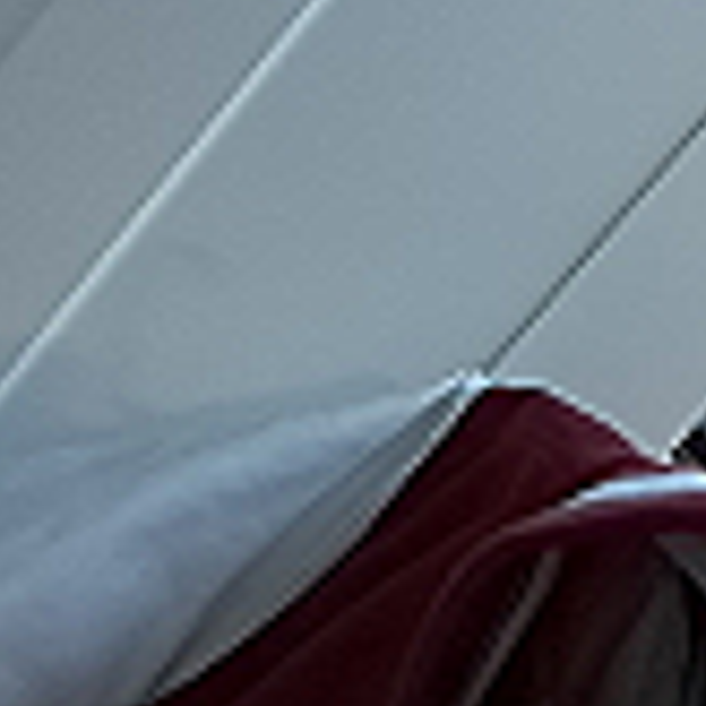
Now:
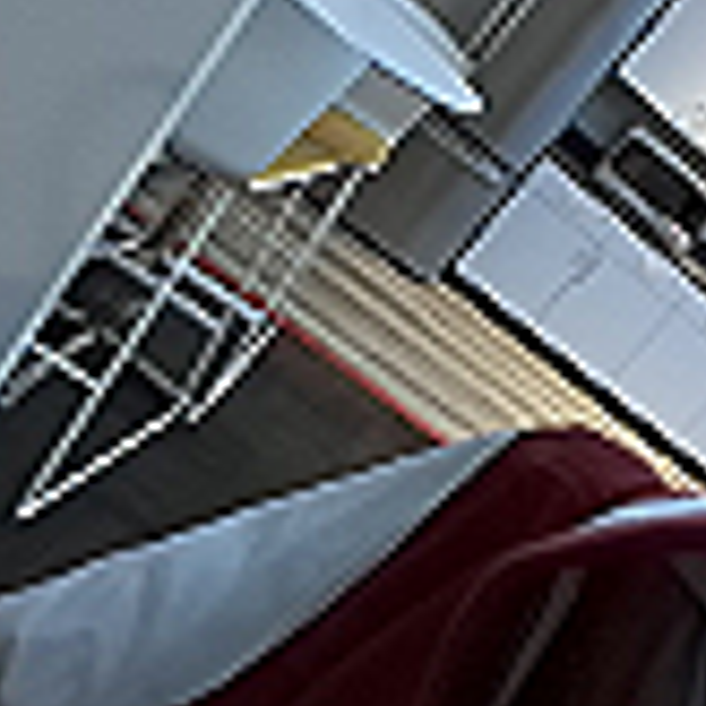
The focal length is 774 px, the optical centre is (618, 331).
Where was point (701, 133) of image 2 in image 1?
out of view
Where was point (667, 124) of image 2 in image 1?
out of view
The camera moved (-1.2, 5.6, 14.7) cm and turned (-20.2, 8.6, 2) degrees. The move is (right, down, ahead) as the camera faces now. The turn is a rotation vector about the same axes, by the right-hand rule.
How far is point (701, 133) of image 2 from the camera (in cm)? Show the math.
Same point in image 1: out of view, so can't triangulate
Depth by eye ≈ 398.0 cm
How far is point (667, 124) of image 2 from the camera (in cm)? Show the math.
Same point in image 1: out of view, so can't triangulate
Depth by eye ≈ 397.6 cm
